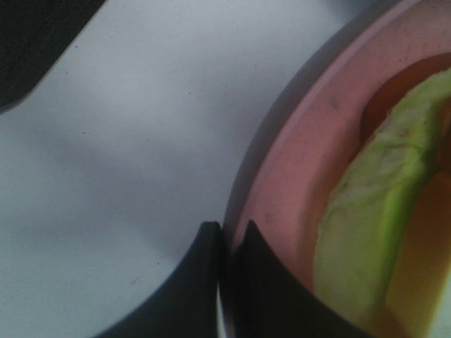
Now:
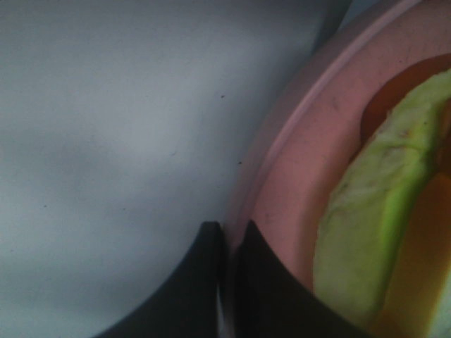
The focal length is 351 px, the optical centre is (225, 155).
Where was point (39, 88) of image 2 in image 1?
hidden
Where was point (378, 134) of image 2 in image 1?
moved
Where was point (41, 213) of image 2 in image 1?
hidden
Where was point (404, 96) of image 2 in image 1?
moved
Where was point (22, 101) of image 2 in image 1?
hidden
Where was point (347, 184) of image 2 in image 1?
moved
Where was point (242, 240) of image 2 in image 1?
on the gripper
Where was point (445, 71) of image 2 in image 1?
moved
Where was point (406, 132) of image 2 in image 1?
moved
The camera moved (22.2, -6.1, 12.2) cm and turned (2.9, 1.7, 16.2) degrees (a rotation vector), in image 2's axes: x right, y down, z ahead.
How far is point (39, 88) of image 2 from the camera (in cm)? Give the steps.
In image 1: hidden, so can't triangulate
Estimated depth ≈ 17.6 cm
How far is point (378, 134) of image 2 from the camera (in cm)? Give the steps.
In image 1: it moved, so can't triangulate
Estimated depth ≈ 11.5 cm
